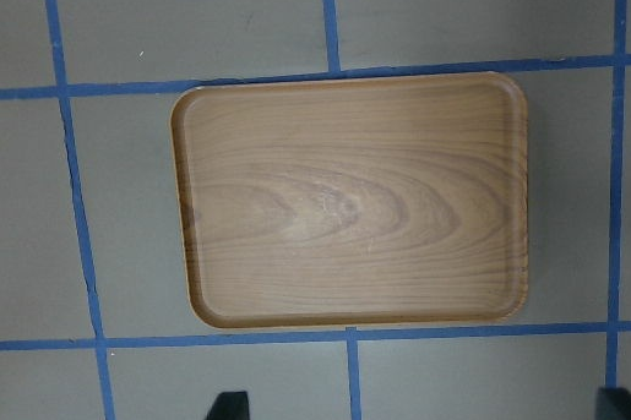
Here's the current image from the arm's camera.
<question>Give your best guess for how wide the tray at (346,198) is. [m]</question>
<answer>approx. 0.313 metres</answer>
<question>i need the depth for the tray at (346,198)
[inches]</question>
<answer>approx. 20.2 inches</answer>
